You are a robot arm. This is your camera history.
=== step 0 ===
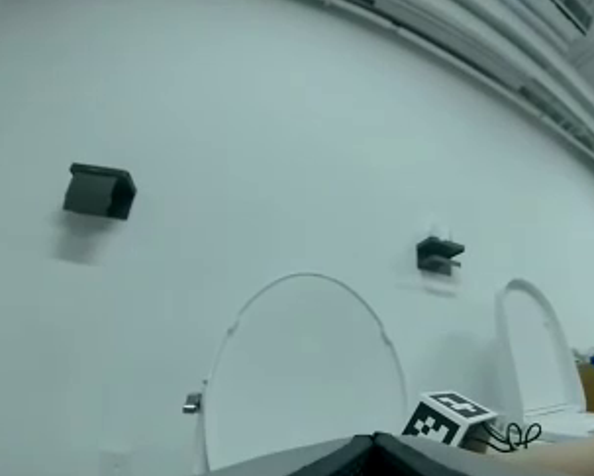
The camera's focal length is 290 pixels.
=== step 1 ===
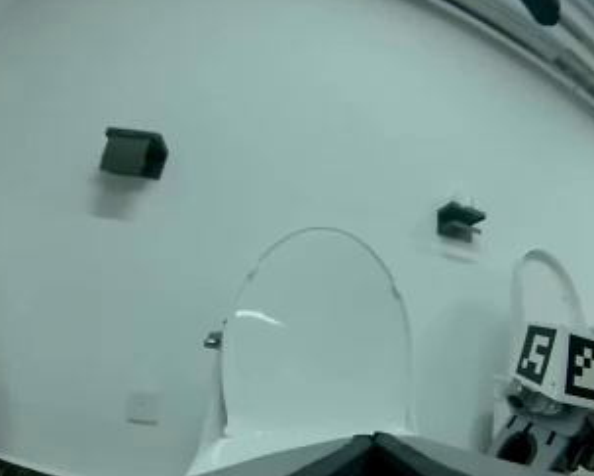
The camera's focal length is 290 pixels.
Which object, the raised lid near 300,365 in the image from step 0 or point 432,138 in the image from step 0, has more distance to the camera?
point 432,138 in the image from step 0
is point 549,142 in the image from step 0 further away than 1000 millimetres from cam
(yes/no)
yes
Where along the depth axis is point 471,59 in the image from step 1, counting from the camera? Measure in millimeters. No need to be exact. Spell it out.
one thousand three hundred eighty millimetres
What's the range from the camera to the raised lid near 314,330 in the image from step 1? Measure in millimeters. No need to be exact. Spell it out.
five hundred thirty-four millimetres
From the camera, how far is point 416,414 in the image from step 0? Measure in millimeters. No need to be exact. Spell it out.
two hundred thirty-nine millimetres
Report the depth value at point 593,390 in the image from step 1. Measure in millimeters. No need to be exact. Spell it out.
one hundred thirty-eight millimetres
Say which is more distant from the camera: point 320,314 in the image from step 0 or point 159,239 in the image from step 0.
point 159,239 in the image from step 0
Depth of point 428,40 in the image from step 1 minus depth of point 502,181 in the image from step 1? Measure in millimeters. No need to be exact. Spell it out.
one hundred ninety-seven millimetres
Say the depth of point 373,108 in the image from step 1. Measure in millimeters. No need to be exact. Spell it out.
one thousand one hundred twenty-five millimetres
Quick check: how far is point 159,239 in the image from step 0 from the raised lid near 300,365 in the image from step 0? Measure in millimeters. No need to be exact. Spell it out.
five hundred sixty-seven millimetres
